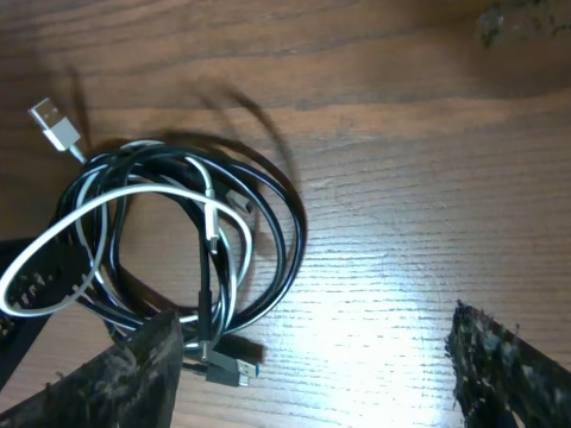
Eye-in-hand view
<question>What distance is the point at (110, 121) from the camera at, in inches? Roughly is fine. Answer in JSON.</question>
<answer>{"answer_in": 9}</answer>
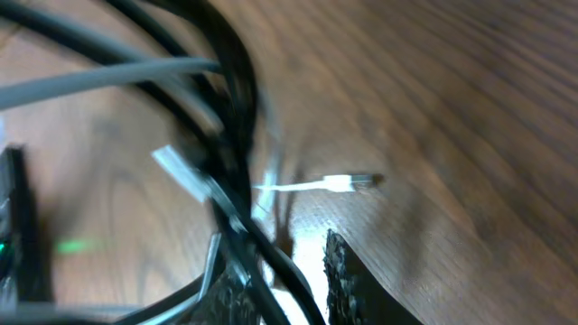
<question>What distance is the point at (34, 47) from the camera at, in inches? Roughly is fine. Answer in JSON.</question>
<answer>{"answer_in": 22}</answer>
